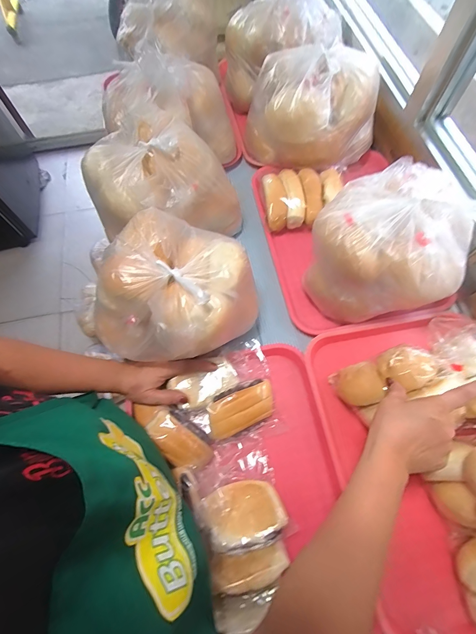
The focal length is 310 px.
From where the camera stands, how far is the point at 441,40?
509 millimetres

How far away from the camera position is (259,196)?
2.158 ft

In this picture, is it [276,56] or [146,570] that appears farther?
[276,56]

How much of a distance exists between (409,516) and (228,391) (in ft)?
1.021

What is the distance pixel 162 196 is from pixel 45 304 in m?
1.219

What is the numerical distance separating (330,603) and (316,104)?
70.5 cm

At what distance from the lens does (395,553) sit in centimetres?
43.1

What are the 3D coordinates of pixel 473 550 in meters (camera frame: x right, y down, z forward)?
(0.286, 0.284, 0.374)

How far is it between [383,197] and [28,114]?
2.540 metres

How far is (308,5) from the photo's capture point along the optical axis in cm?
63.4

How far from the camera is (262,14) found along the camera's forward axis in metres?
0.660

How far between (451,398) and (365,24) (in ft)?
2.890

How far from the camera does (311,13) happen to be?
2.054 feet

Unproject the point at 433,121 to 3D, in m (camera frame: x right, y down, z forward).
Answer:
(0.372, -0.372, 0.588)

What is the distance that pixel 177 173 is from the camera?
48.6 cm

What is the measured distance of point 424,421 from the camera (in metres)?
0.333

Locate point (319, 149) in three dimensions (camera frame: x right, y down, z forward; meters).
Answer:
(0.164, -0.338, 0.623)

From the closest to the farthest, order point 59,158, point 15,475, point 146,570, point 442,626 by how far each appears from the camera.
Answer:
point 15,475, point 146,570, point 442,626, point 59,158

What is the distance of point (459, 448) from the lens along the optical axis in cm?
40.5

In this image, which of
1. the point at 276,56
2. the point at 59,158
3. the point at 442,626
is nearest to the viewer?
the point at 442,626

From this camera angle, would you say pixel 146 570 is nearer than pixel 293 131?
Yes

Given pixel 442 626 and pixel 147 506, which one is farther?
pixel 442 626

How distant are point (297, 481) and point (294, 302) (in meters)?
0.302
